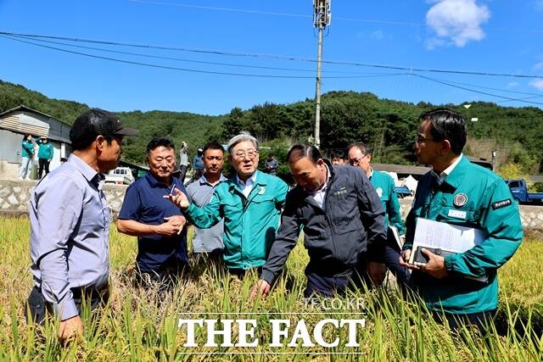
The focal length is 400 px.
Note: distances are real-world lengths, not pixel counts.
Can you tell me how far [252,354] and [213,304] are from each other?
1.68 feet

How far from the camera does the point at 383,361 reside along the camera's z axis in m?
1.60

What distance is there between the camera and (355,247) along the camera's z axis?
243 cm

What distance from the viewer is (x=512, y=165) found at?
31609 millimetres

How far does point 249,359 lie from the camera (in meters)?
1.74

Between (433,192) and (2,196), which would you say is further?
(2,196)

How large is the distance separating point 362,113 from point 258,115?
15.6m

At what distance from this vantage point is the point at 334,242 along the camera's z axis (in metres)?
2.39

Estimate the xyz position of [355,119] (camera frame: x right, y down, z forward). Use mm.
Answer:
(11965, -8658, 57156)

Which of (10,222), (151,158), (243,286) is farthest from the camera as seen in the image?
(10,222)

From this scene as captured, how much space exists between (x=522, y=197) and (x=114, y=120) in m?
24.4

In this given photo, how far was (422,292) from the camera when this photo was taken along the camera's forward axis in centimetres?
209

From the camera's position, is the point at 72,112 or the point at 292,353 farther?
the point at 72,112

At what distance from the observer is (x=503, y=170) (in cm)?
3122

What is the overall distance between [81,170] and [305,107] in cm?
6603

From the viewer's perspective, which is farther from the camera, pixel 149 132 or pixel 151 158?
pixel 149 132

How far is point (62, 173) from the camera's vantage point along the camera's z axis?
5.53 feet

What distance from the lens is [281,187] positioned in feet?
9.39

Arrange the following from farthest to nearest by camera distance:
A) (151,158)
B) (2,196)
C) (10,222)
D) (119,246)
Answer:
(2,196), (10,222), (119,246), (151,158)

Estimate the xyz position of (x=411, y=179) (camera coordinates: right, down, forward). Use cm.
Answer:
(1099, -13, 3175)

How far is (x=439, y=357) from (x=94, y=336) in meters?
1.46

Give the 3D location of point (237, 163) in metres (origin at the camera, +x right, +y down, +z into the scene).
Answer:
(-0.24, -0.12, 2.77)

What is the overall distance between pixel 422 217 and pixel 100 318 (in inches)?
67.1
